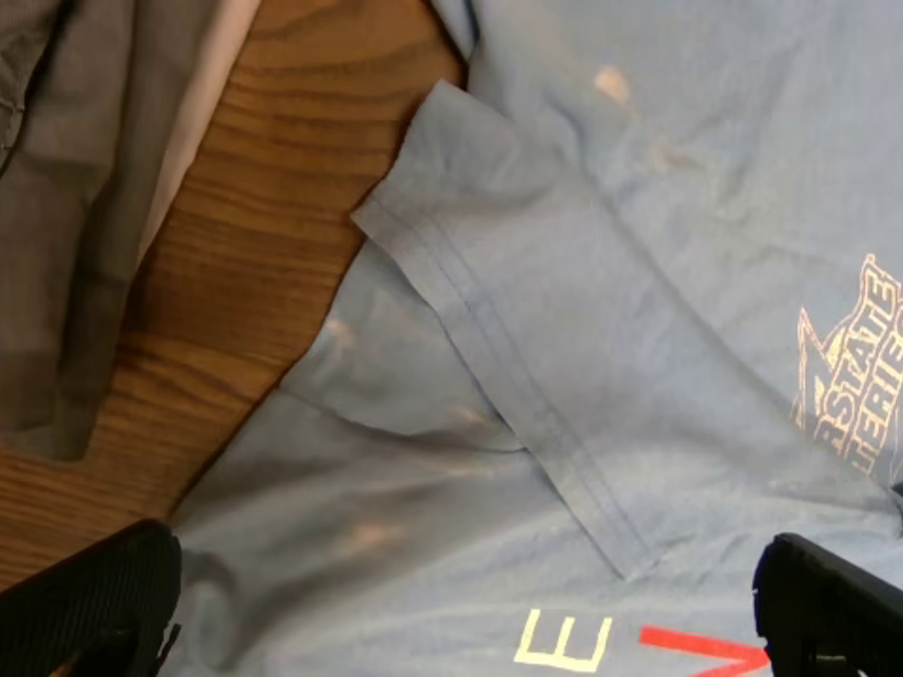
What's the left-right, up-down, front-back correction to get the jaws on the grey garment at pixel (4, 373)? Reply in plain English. The fingertips need to go 10.0 centimetres to the left, 0.9 centimetres up and 4.3 centimetres forward.
